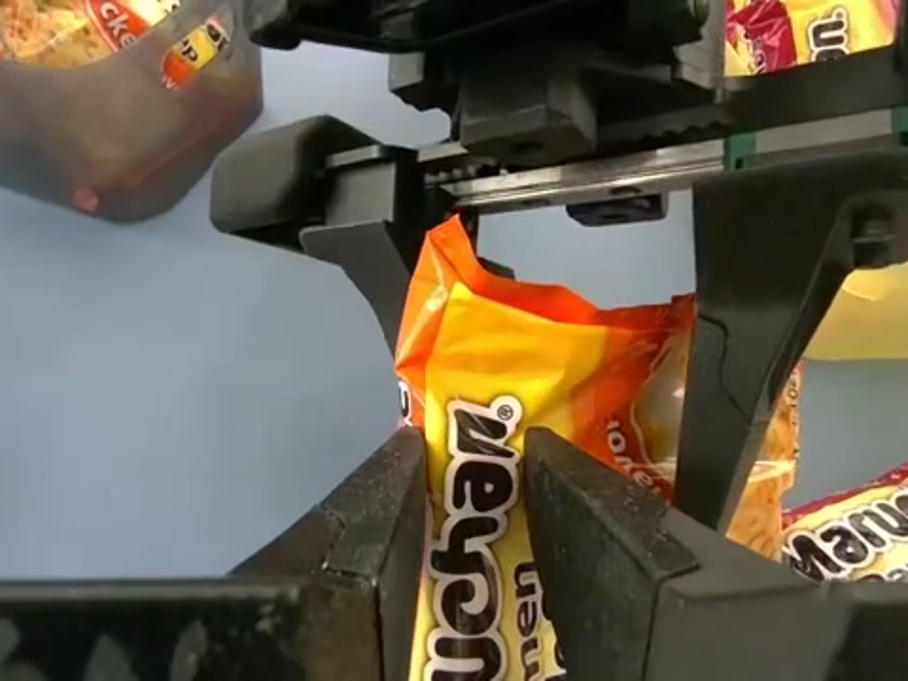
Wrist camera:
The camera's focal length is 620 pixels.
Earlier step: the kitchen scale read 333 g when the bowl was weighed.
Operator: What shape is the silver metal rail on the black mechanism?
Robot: The silver rail is a long, straight, narrow bar.
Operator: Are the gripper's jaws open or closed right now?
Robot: The jaws at the bottom of the view are closed around a noodle packet.
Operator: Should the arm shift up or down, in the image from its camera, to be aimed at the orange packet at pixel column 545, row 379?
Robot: Up.
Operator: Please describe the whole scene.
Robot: Black gripper parts surround an orange and yellow Maruchan ramen packet above a plain blue-grey surface. Other colourful food packets are partly in view at the right, and a see-through container with food packaging sits at the upper left.
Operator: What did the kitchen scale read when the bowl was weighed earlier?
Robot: The kitchen scale read 333 g.
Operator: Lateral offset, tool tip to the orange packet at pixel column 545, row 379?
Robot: Right 0.012 meters.
